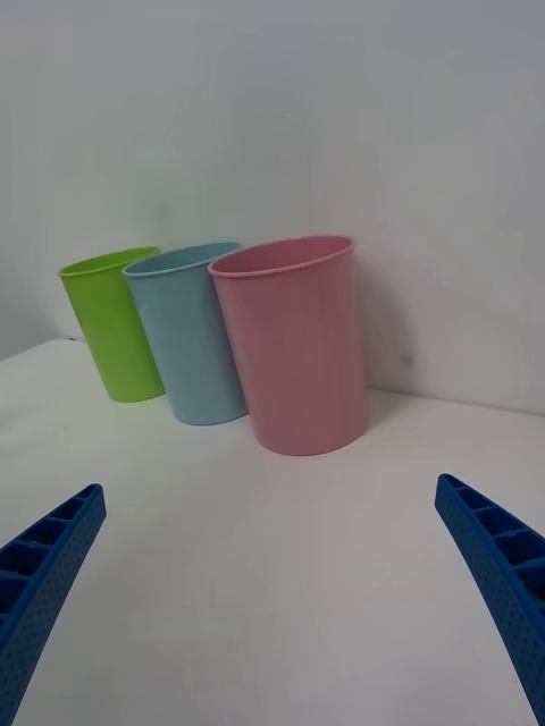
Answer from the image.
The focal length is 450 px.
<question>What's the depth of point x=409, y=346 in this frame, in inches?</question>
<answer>Looks like 22.6 in.</answer>
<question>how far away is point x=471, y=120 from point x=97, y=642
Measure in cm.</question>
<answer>Best guess: 56.9 cm.</answer>
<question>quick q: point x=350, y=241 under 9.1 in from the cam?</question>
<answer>no</answer>
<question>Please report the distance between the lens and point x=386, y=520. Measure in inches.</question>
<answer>16.1 in from the camera.</answer>
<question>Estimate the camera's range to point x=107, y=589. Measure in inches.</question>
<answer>About 15.5 in from the camera.</answer>
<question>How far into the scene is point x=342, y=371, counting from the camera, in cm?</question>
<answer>It's about 48.5 cm away.</answer>
